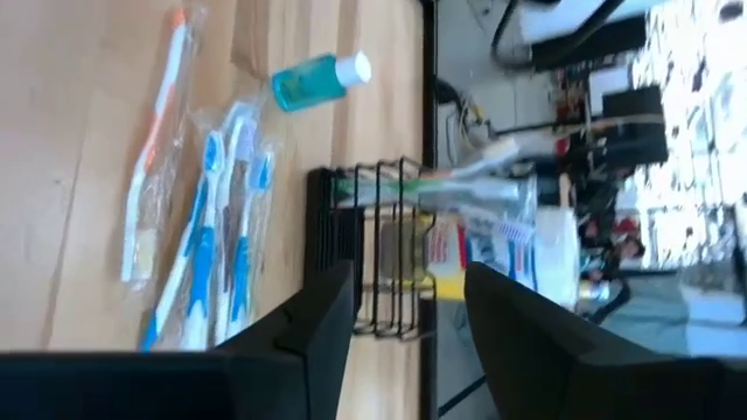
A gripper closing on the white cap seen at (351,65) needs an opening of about 2.8 centimetres.
